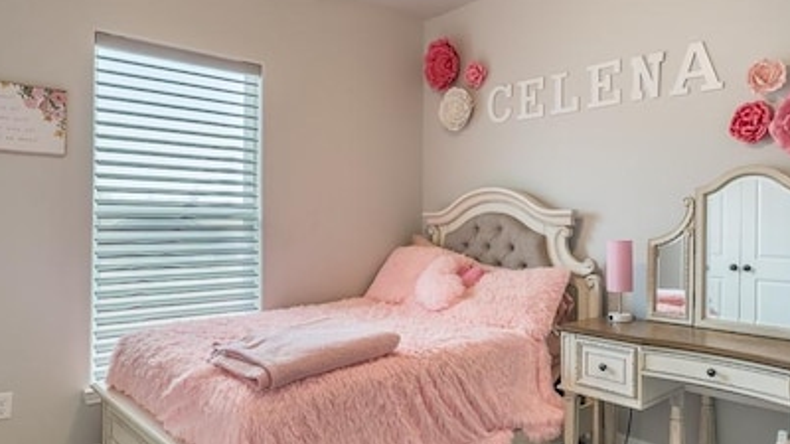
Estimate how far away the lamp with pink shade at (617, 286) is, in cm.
259.2
